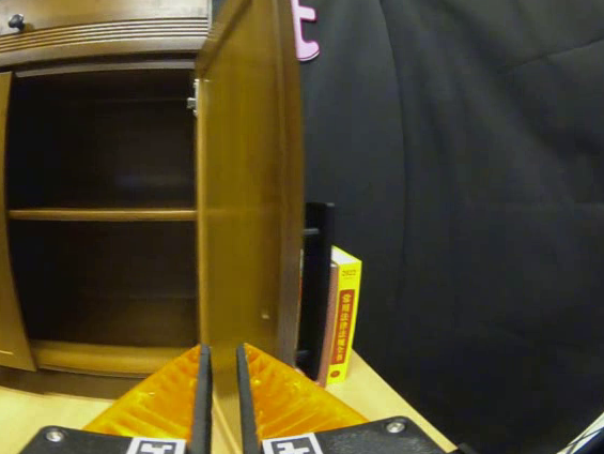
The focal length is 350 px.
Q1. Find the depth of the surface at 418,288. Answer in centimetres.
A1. About 102.6 centimetres.

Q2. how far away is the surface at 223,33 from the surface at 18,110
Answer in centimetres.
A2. About 36.9 centimetres.

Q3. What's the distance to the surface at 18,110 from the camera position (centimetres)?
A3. About 34.3 centimetres.

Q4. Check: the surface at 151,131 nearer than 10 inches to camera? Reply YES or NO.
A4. NO.

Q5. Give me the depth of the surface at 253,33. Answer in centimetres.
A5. About 16.6 centimetres.

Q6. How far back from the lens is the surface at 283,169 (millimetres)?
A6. About 148 millimetres.

